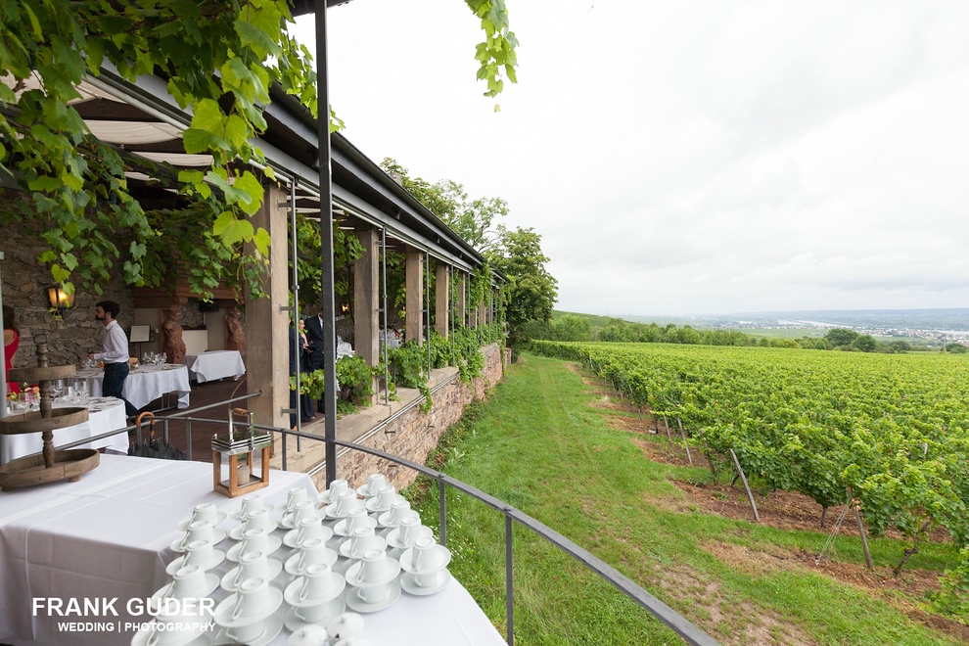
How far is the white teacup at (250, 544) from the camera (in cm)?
131.6
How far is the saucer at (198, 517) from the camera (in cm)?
149.8
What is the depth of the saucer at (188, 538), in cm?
140.9
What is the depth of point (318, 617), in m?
1.086
